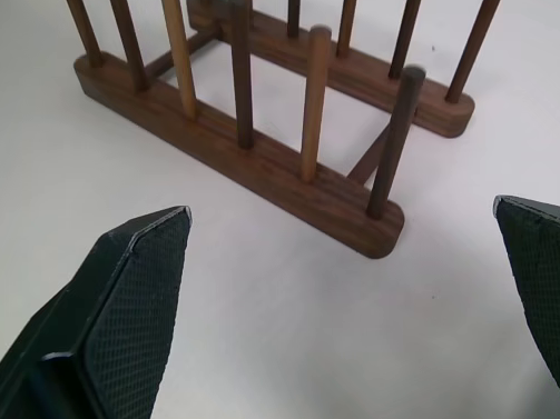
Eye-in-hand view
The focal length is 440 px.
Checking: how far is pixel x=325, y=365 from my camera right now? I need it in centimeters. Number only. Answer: 17
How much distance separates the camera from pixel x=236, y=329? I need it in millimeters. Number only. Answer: 184
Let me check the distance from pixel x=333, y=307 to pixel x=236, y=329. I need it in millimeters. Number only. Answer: 42
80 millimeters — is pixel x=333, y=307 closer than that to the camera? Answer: no
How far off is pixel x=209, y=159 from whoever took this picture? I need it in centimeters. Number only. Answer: 24
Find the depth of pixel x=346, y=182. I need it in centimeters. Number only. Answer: 21
